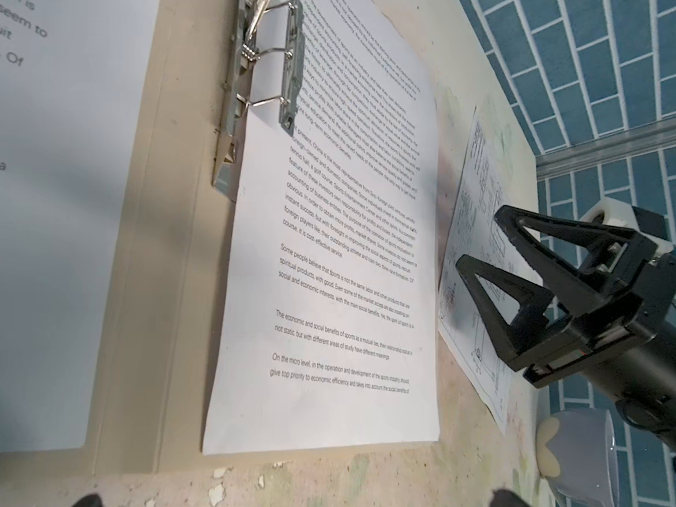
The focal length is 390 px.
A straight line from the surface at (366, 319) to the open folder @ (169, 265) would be 0.14 m long.
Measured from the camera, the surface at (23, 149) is 0.11 m away.
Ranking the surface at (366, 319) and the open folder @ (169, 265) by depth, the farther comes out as the surface at (366, 319).
